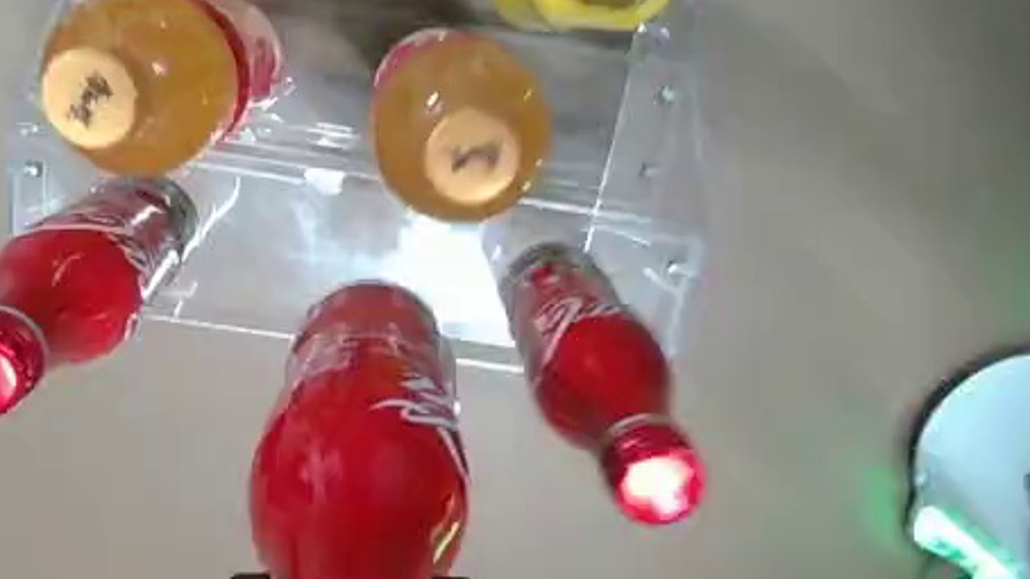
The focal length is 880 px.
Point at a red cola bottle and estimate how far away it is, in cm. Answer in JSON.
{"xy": [359, 471], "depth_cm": 18.1}
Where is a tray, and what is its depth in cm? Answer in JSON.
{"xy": [277, 187], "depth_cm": 41.6}
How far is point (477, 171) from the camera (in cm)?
26.6
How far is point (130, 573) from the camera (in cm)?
66.1
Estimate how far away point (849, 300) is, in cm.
59.2
